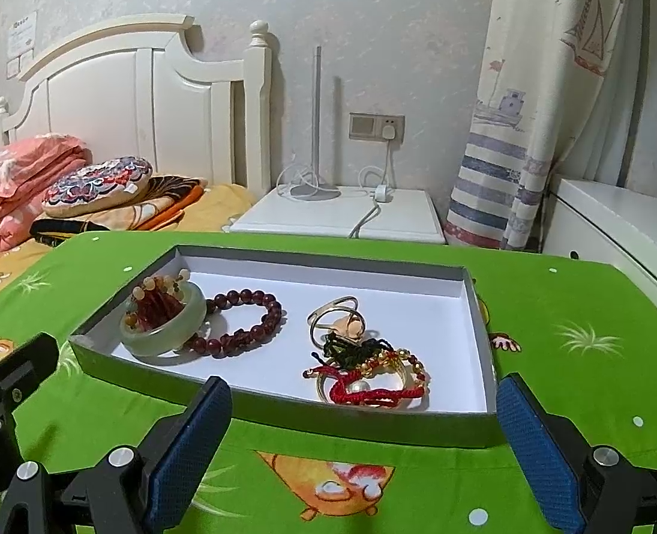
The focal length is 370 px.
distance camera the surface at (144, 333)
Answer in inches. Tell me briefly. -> 9.5 inches or so.
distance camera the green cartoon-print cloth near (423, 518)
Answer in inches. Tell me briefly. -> 5.8 inches or so.
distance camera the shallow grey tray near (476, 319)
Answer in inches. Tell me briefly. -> 10.1 inches or so.
